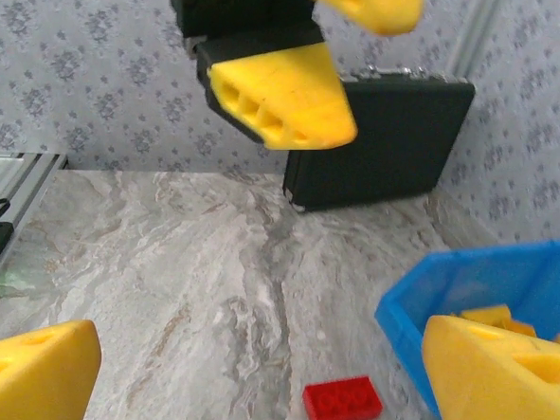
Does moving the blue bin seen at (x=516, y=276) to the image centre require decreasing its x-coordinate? Yes
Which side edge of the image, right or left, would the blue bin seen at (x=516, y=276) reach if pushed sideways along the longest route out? Left
